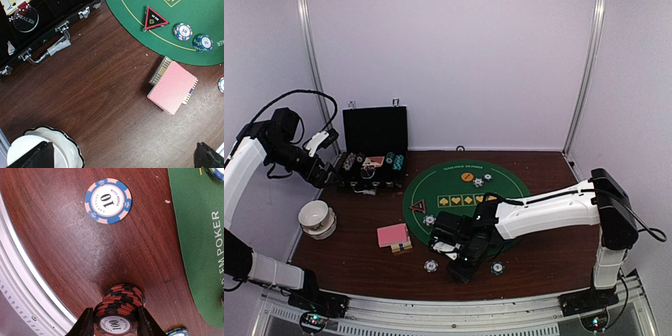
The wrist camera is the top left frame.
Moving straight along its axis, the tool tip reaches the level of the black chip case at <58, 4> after 12.2 in.
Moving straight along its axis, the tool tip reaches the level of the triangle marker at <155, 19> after 12.8 in.
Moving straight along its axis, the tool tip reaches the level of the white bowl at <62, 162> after 3.5 in.
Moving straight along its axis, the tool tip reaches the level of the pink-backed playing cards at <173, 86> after 8.5 in.
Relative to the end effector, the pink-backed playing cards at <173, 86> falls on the right.
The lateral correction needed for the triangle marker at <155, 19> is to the right.
